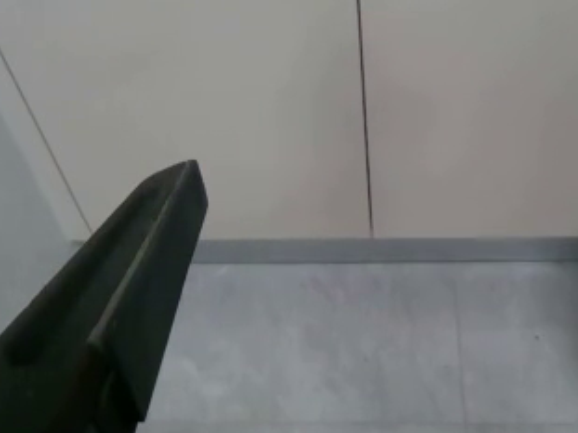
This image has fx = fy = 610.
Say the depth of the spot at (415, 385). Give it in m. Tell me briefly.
Looking through the camera, the spot at (415, 385) is about 0.81 meters away.
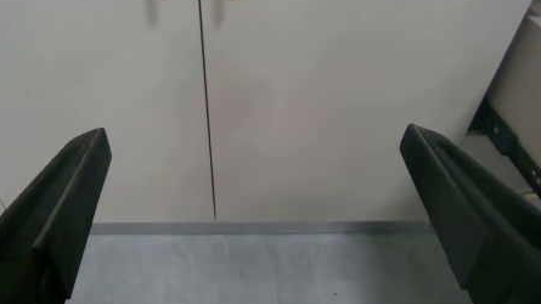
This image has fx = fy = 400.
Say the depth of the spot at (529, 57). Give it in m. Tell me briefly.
Looking through the camera, the spot at (529, 57) is about 0.56 meters away.
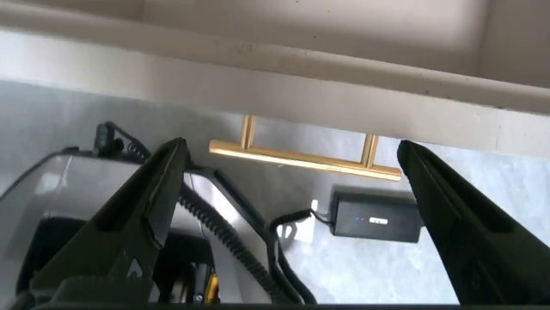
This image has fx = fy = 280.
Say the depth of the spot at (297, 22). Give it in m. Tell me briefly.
Looking through the camera, the spot at (297, 22) is about 0.27 meters away.
